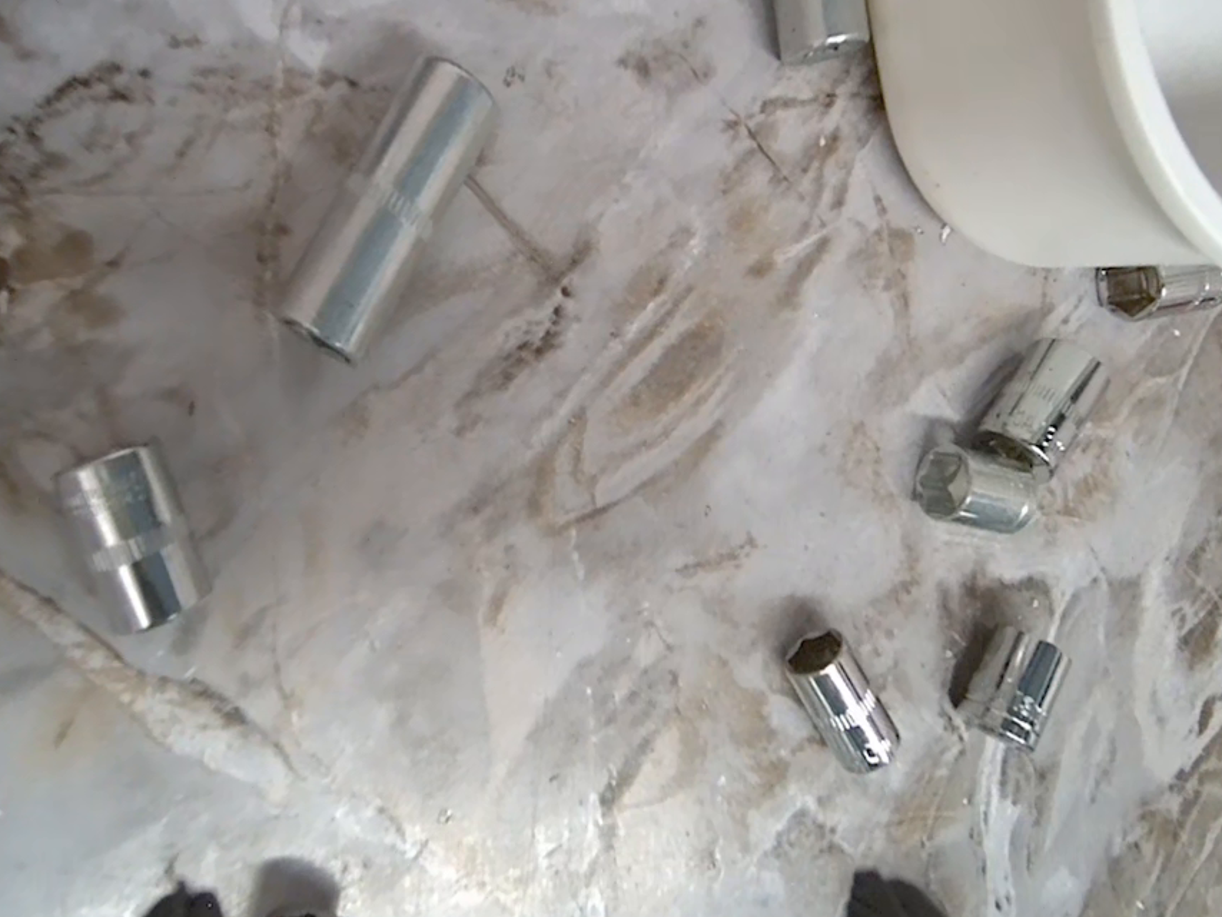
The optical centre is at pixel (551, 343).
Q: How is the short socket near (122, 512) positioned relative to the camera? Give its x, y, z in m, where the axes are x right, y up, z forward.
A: (-0.061, -0.017, 0.141)
